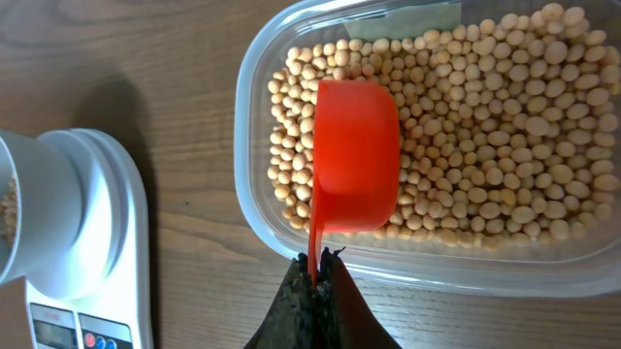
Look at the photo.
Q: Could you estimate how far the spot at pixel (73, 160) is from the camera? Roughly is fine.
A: 248 millimetres.
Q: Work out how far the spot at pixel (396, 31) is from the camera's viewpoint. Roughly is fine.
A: 138 millimetres.
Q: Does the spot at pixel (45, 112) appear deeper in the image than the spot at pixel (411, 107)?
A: Yep.
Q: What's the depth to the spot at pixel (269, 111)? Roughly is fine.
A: 155 millimetres.
